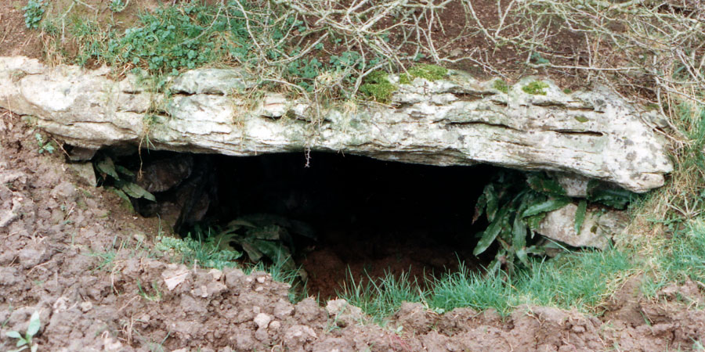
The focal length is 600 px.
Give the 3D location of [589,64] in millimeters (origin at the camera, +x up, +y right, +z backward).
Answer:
(738, 1567, -3945)

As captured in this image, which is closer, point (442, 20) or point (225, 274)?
point (225, 274)

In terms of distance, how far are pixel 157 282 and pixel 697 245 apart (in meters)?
3.23

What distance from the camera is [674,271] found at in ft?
11.8

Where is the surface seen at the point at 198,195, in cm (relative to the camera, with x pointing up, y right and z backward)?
(-18, -142, -552)

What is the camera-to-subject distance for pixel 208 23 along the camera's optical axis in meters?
4.24

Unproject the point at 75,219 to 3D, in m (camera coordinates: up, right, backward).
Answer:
(-0.29, -1.83, -3.94)

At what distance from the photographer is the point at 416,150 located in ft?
13.4

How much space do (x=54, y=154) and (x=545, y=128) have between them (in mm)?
3472

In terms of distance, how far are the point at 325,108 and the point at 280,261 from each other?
6.02 feet

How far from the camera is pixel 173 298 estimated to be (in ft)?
10.8

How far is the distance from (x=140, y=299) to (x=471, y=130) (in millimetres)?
2318

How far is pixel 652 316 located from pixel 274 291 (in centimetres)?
215

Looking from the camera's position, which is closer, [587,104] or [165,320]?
[165,320]

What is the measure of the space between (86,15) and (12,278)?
208 cm

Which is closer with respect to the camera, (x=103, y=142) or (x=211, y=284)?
(x=211, y=284)

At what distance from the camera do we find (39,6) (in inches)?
172

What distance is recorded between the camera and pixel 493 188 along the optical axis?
194 inches

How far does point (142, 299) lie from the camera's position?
3271 mm

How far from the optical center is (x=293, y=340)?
10.2 feet

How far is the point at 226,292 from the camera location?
3.40 meters
